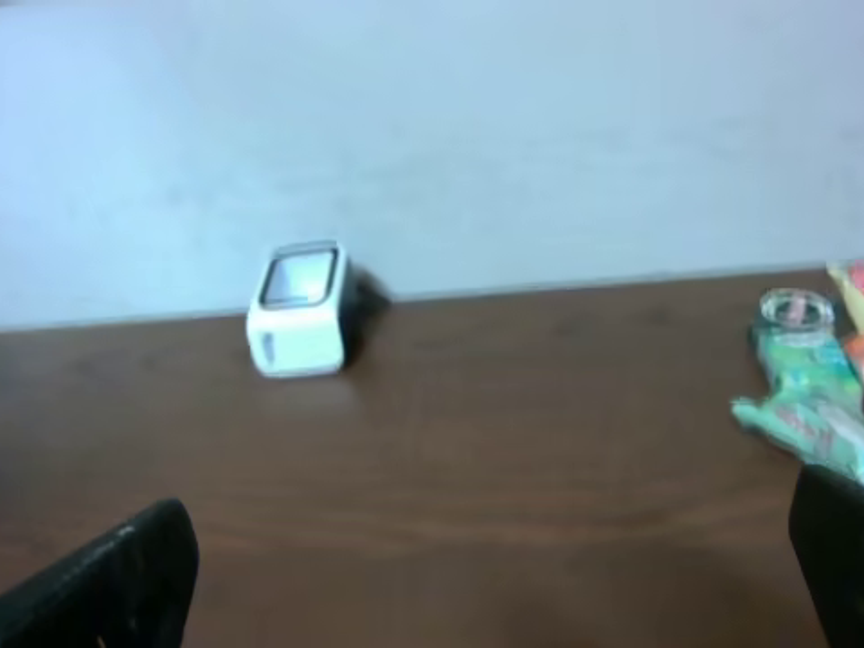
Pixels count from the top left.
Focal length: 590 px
Query: quick check: the teal packet at (810,416) left or right of the tool tip
Result: right
Query: In gripper-forward terms, how far away is the teal packet at (810,416) from the tips?
Result: about 230 mm
